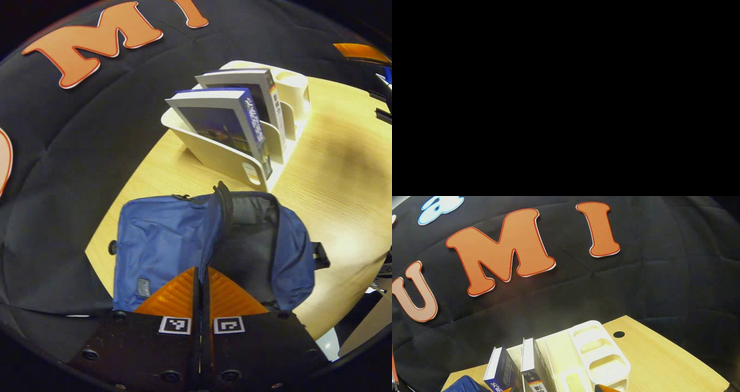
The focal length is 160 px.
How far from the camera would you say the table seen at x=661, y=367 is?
38.4 centimeters

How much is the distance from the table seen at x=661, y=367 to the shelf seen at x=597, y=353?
26.4 centimeters

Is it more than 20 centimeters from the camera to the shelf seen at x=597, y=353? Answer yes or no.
Yes

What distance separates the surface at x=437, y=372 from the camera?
53.3 centimeters

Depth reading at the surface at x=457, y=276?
47.3 centimeters

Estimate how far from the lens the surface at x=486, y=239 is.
46.2 centimeters

